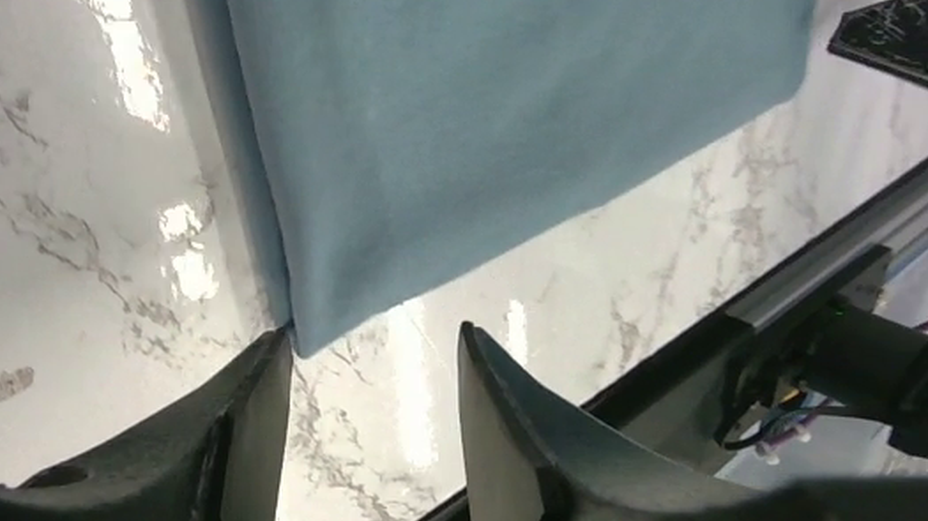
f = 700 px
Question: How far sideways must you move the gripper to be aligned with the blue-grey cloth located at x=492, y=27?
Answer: 33 mm right

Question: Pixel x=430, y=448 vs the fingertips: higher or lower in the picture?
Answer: lower

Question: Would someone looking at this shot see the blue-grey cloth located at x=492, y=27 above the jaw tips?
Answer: yes

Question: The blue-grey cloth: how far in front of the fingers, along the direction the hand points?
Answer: 86 mm

